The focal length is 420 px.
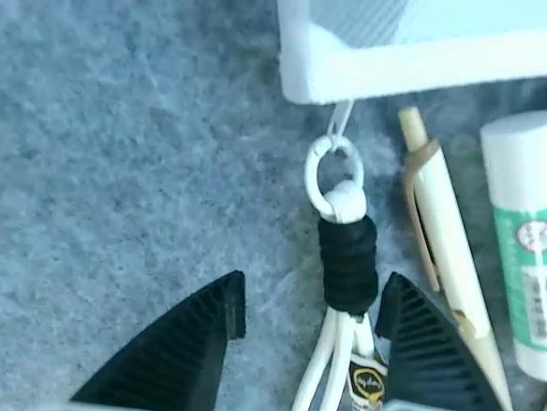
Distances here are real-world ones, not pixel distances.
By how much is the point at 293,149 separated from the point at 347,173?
1.8 cm

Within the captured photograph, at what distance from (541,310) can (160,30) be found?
0.133 metres

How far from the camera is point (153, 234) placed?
136mm

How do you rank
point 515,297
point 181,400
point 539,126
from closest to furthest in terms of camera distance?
point 181,400
point 539,126
point 515,297

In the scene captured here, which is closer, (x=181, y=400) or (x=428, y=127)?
(x=181, y=400)

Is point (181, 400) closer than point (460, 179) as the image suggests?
Yes

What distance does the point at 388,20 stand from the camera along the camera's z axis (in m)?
0.111

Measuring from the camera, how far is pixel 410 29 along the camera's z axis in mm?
112

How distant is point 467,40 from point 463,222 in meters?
0.054

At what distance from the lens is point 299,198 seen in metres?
0.130

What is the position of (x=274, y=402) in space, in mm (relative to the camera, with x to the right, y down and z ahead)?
(1, 74, 161)

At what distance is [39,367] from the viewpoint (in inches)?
6.15

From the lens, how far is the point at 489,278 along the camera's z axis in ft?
0.458

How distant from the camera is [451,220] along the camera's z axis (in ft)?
0.406

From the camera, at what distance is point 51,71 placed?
0.118 m

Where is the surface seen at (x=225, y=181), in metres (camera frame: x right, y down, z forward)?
(-0.015, -0.007, 0.129)

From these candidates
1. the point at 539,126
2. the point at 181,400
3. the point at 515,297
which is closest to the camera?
the point at 181,400

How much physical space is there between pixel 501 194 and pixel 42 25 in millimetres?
133

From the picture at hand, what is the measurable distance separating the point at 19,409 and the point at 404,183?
0.545 feet

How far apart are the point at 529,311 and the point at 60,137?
0.147 metres

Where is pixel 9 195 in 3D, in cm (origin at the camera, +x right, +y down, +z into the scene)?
(-8.2, -0.3, 13.2)

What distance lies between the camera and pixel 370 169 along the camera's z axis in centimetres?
12.7

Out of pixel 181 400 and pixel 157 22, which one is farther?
pixel 157 22
